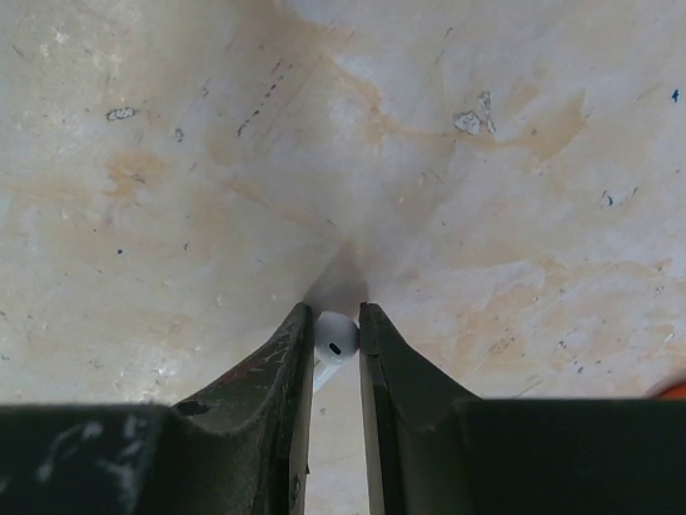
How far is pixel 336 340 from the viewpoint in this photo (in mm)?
146

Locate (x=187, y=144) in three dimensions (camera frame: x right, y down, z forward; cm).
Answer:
(-3.7, -2.7, 11.7)

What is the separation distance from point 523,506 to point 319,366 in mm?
137

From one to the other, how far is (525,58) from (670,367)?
161 mm

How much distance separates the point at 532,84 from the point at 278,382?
0.325 ft

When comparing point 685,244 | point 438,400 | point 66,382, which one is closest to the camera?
point 438,400

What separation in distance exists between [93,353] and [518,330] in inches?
5.49

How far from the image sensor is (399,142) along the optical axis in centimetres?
12.8

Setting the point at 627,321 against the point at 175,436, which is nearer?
the point at 175,436

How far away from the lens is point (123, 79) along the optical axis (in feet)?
0.35

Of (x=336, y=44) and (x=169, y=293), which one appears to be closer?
(x=336, y=44)

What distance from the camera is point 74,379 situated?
0.483ft

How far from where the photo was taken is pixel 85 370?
0.15m

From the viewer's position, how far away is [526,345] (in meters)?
0.18

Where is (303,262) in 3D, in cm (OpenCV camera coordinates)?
(-1.1, 0.1, 14.2)

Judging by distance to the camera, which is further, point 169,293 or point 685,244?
point 685,244

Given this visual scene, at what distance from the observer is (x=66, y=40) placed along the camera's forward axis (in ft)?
0.33

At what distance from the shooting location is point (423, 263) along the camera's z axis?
15.1cm

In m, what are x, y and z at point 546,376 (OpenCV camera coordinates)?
(0.081, 0.047, 0.193)

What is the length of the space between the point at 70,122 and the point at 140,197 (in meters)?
0.02

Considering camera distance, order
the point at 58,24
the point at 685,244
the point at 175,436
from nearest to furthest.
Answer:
the point at 175,436 < the point at 58,24 < the point at 685,244

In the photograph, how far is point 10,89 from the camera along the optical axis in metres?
0.10

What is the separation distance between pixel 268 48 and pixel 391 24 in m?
0.03
